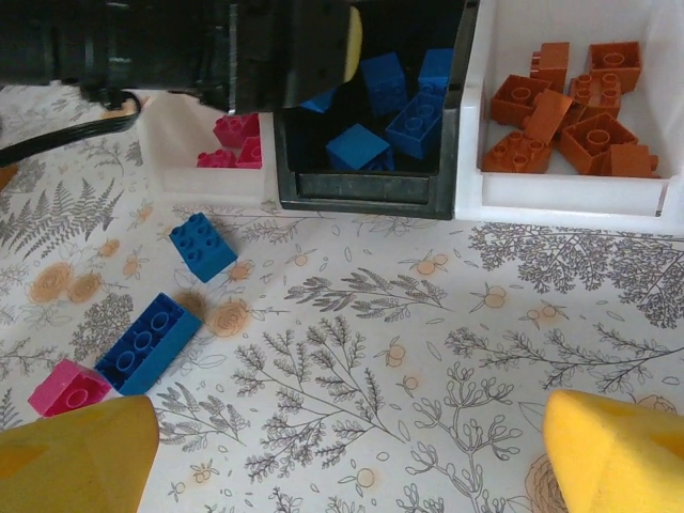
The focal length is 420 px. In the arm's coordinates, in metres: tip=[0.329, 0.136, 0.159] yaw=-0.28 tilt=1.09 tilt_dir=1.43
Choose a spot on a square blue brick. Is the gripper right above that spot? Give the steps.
Square blue brick: at (201, 246)
Spot straight below the gripper: (423, 492)
Error right in the image ≈ -0.141 m
Error up in the image ≈ 0.164 m
Image right, in the arm's axes = (cos(yaw), sin(yaw)) = (cos(-0.28), sin(-0.28)) = (0.961, -0.276)
Image up, in the arm's axes = (-sin(yaw), cos(yaw)) = (0.276, 0.961)
Move = error right × image right + error up × image up = -0.141 × (0.961, -0.276) + 0.164 × (0.276, 0.961) = (-0.090, 0.197) m
Target = tip + move = (0.329, 0.136) + (-0.090, 0.197) = (0.239, 0.333) m
Length of the move = √((-0.090)² + 0.197²) = 0.217 m
Lined up (within 0.02 m)? 0.217 ≥ 0.02, so no
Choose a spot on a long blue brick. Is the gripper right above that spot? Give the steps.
Long blue brick: at (148, 342)
Spot straight below the gripper: (423, 492)
Error right in the image ≈ -0.170 m
Error up in the image ≈ 0.094 m
Image right, in the arm's axes = (cos(yaw), sin(yaw)) = (cos(-0.28), sin(-0.28)) = (0.961, -0.276)
Image up, in the arm's axes = (-sin(yaw), cos(yaw)) = (0.276, 0.961)
Move = error right × image right + error up × image up = -0.170 × (0.961, -0.276) + 0.094 × (0.276, 0.961) = (-0.137, 0.137) m
Target = tip + move = (0.329, 0.136) + (-0.137, 0.137) = (0.192, 0.273) m
Length of the move = √((-0.137)² + 0.137²) = 0.194 m
Lined up (within 0.02 m)? 0.194 ≥ 0.02, so no
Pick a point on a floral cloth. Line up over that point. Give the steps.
Floral cloth: at (428, 322)
Spot straight below the gripper: (423, 492)
Error right in the image ≈ 0.015 m
Error up in the image ≈ 0.091 m
Image right, in the arm's axes = (cos(yaw), sin(yaw)) = (cos(-0.28), sin(-0.28)) = (0.961, -0.276)
Image up, in the arm's axes = (-sin(yaw), cos(yaw)) = (0.276, 0.961)
Move = error right × image right + error up × image up = 0.015 × (0.961, -0.276) + 0.091 × (0.276, 0.961) = (0.040, 0.083) m
Target = tip + move = (0.329, 0.136) + (0.040, 0.083) = (0.369, 0.219) m
Length of the move = √(0.040² + 0.083²) = 0.092 m
Lined up to begin with (within 0.02 m)? 0.092 ≥ 0.02, so no
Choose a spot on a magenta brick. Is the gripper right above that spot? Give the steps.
Magenta brick: at (67, 388)
Spot straight below the gripper: (423, 492)
Error right in the image ≈ -0.203 m
Error up in the image ≈ 0.060 m
Image right, in the arm's axes = (cos(yaw), sin(yaw)) = (cos(-0.28), sin(-0.28)) = (0.961, -0.276)
Image up, in the arm's axes = (-sin(yaw), cos(yaw)) = (0.276, 0.961)
Move = error right × image right + error up × image up = -0.203 × (0.961, -0.276) + 0.060 × (0.276, 0.961) = (-0.179, 0.114) m
Target = tip + move = (0.329, 0.136) + (-0.179, 0.114) = (0.150, 0.250) m
Length of the move = √((-0.179)² + 0.114²) = 0.212 m
Lined up (within 0.02 m)? 0.212 ≥ 0.02, so no
